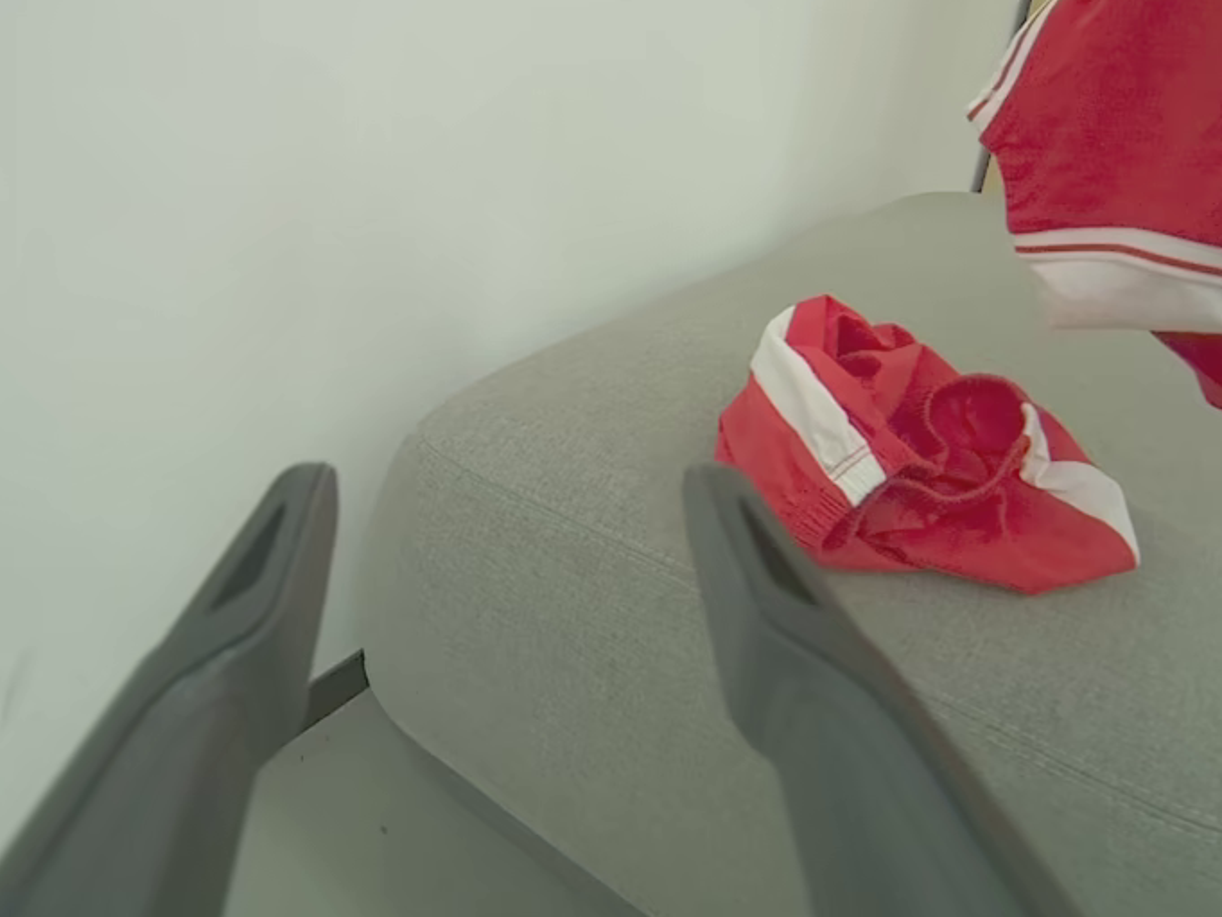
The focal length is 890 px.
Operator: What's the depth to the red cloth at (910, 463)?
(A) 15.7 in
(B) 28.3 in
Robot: A
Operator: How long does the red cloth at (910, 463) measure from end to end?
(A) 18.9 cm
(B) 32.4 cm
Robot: A
